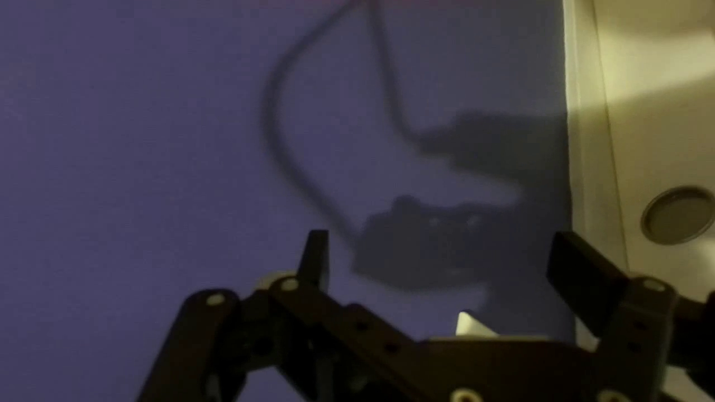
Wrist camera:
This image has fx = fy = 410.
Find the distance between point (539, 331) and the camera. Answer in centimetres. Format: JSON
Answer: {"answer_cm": 35.7}
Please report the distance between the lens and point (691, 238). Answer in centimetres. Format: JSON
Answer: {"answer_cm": 36.4}
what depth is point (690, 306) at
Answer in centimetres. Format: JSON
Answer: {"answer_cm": 11.5}
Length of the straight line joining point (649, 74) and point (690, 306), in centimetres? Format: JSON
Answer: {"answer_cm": 48.2}
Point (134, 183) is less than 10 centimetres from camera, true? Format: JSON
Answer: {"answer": false}
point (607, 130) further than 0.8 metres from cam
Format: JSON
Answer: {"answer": false}
